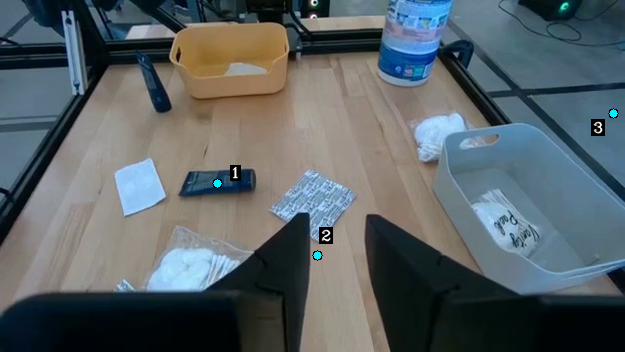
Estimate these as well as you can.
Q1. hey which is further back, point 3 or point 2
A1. point 3

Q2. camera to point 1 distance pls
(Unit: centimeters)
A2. 42.7

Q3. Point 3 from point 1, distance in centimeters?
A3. 260.5

